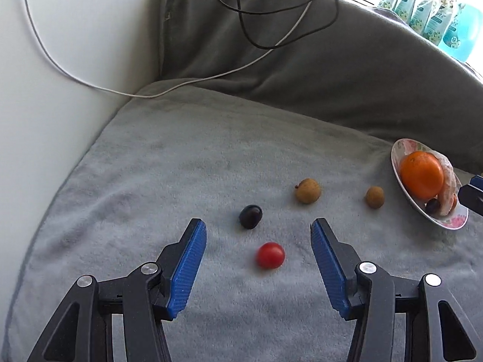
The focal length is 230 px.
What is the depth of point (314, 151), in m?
0.31
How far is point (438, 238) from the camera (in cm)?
24.8
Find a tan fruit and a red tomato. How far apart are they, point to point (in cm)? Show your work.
Tan fruit: at (308, 191), depth ≈ 24.2 cm
Red tomato: at (270, 254), depth ≈ 18.8 cm
Offset in the image plane ≈ 6.4 cm
Depth offset = 24.2 − 18.8 = 5.4 cm
Total distance = √(offset in the image plane² + depth offset²) = √(6.4² + 5.4²) = 8.4 cm
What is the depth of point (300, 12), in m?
0.28
